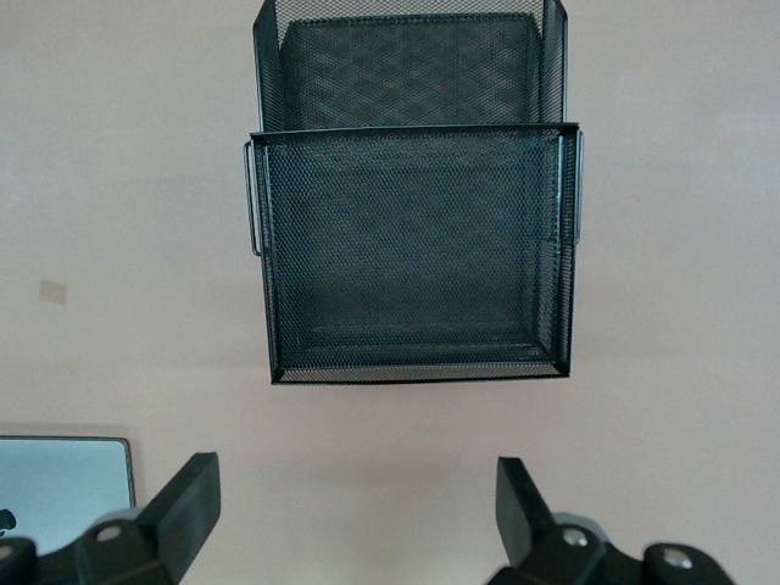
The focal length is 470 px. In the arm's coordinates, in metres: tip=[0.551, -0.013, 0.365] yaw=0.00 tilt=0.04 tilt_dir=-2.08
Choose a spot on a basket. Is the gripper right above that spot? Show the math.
Basket: at (412, 182)
Spot straight below the gripper: (386, 299)
Error right in the image ≈ 0.029 m
Error up in the image ≈ 0.126 m
Image right, in the arm's axes = (cos(yaw), sin(yaw)) = (cos(0.00), sin(0.00)) = (1.000, 0.000)
Image up, in the arm's axes = (-sin(yaw), cos(yaw)) = (0.000, 1.000)
Move = error right × image right + error up × image up = 0.029 × (1.000, 0.000) + 0.126 × (0.000, 1.000) = (0.029, 0.126) m
Goal = tip + move = (0.551, -0.013) + (0.029, 0.126) = (0.580, 0.113) m
Length of the move = √(0.029² + 0.126²) = 0.129 m
Lined up (within 0.02 m)? 0.129 ≥ 0.02, so no
